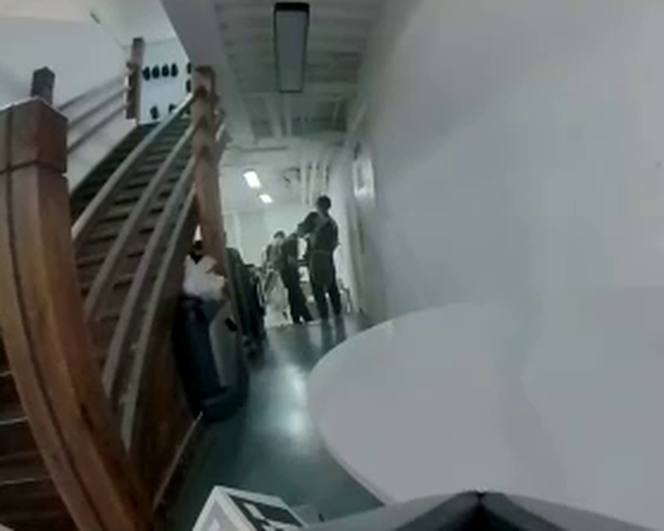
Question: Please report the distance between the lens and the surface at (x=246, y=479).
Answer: Roughly 1.511 m from the viewpoint.

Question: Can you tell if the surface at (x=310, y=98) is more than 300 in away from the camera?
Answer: No.

